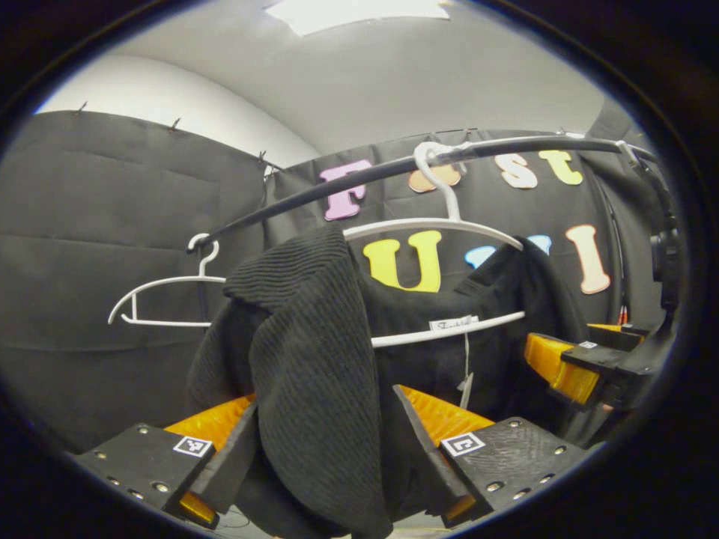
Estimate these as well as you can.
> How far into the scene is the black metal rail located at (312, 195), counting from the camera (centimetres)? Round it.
Close to 29 cm.
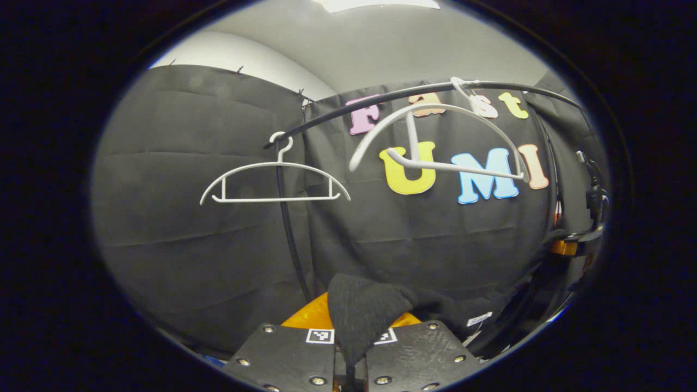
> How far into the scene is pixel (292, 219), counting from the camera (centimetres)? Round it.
Close to 98 cm.
